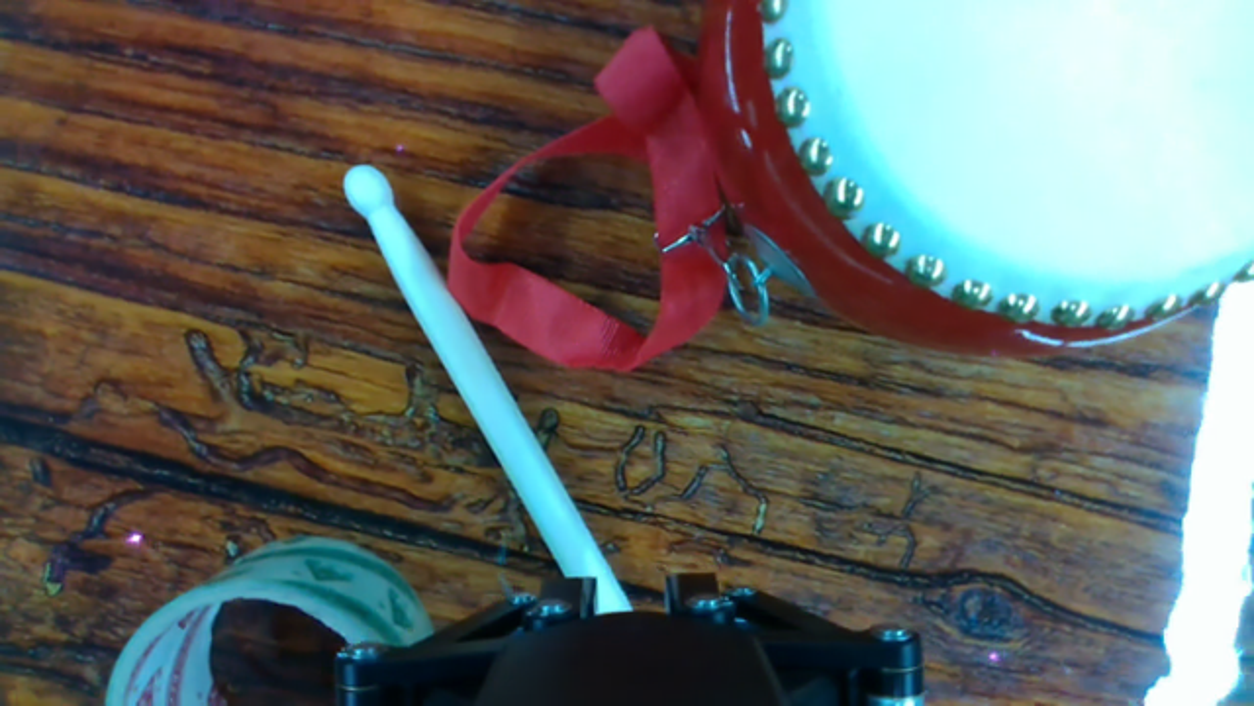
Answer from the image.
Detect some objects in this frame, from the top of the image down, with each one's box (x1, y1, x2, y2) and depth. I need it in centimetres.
- red drum: [698, 0, 1254, 355]; 21.5 cm
- white drumstick: [345, 165, 631, 612]; 31.5 cm
- tape roll: [106, 537, 433, 706]; 28.2 cm

